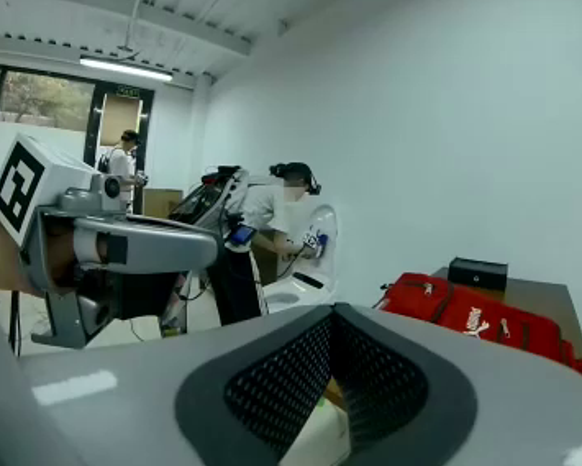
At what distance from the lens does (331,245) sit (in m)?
1.65

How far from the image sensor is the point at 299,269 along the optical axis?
5.830ft

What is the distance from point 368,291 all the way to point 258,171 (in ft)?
5.11

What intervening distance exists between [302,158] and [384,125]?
0.75m

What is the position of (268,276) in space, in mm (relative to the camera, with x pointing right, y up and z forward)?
(-209, -392, 2283)

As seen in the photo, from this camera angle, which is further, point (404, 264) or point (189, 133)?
point (189, 133)

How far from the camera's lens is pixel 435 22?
3.091ft

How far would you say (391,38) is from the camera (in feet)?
3.87

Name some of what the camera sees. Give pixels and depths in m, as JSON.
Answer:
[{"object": "backpack", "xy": [477, 312], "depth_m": 0.446}]

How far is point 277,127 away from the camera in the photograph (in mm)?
2133

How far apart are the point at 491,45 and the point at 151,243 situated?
1526mm

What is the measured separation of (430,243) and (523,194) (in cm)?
52.4

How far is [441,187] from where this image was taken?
42.97 inches

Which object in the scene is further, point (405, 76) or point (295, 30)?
point (295, 30)

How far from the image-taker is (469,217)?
3.275 ft

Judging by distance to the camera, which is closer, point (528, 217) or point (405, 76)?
point (528, 217)

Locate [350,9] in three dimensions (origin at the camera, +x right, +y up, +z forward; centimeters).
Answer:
(38.7, 169.9, 139.0)

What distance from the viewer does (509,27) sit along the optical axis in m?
0.66
